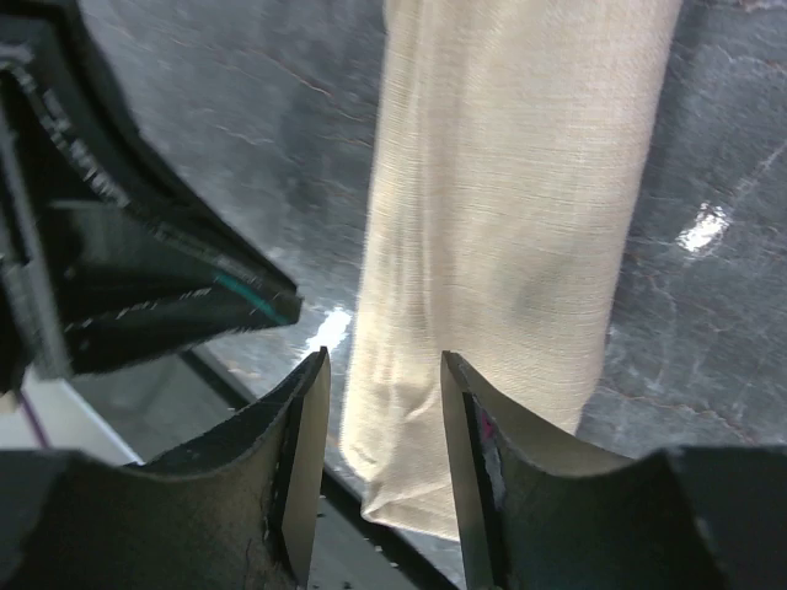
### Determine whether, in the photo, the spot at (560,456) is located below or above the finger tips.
Below

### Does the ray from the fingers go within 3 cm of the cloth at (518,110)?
No

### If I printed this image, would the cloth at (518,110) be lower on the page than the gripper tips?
No

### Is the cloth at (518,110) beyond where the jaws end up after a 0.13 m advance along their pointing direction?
No

